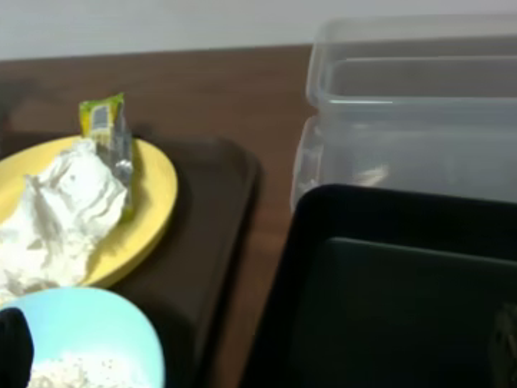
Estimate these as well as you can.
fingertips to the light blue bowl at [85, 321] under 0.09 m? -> Nope
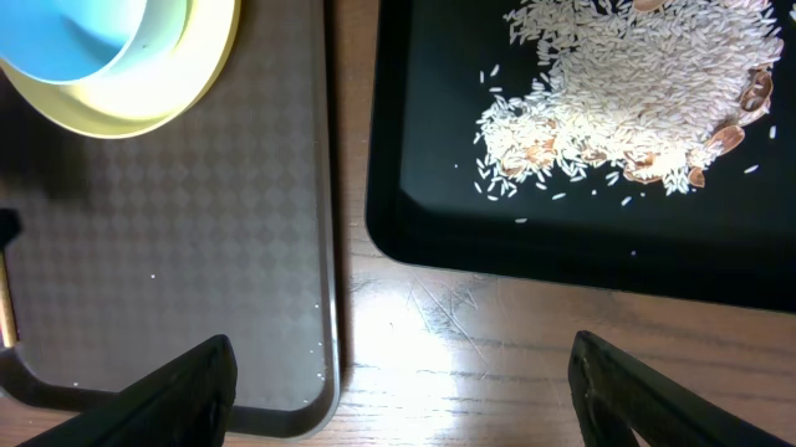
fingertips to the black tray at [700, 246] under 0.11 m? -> Nope
